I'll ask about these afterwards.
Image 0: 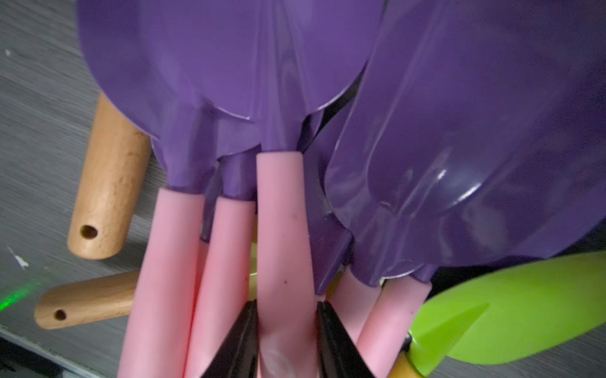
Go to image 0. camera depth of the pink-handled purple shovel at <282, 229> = 7.6 cm
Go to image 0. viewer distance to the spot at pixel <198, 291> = 8.9 cm
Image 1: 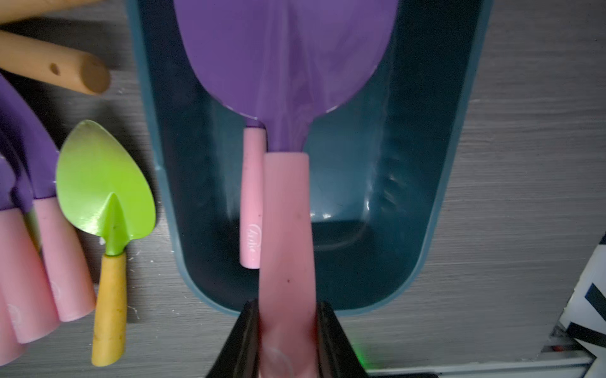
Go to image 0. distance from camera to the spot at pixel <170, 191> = 8.1 cm
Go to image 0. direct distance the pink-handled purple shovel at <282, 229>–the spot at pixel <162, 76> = 6.7 cm
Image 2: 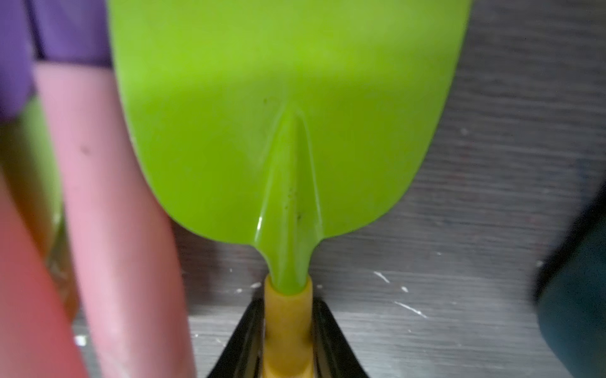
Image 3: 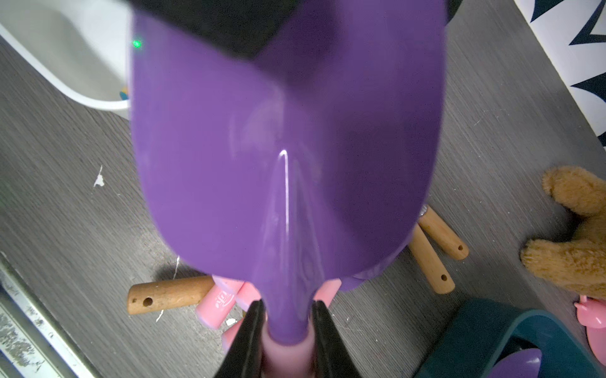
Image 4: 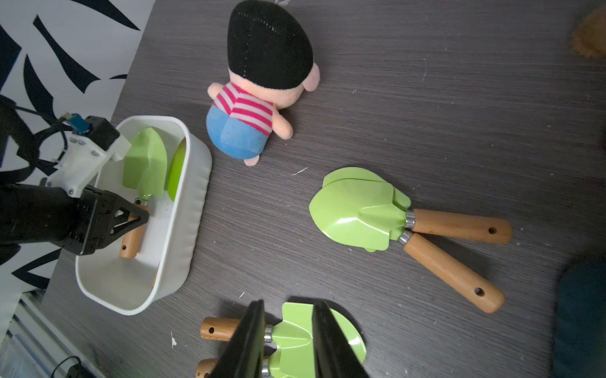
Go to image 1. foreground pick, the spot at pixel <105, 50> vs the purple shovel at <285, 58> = the purple shovel at <285, 58>
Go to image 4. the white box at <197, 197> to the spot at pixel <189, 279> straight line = 11.7 cm
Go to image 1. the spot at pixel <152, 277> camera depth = 21.7 cm
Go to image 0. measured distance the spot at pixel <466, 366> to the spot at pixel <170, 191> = 19.1 cm
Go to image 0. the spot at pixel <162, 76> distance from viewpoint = 7.7 cm
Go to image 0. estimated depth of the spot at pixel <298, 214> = 7.8 cm
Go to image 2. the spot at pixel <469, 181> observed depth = 6.7 cm
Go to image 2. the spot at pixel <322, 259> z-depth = 8.2 cm
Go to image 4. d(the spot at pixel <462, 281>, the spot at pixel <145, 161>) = 42.3 cm
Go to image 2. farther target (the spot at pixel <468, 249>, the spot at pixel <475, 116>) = the spot at pixel <468, 249>
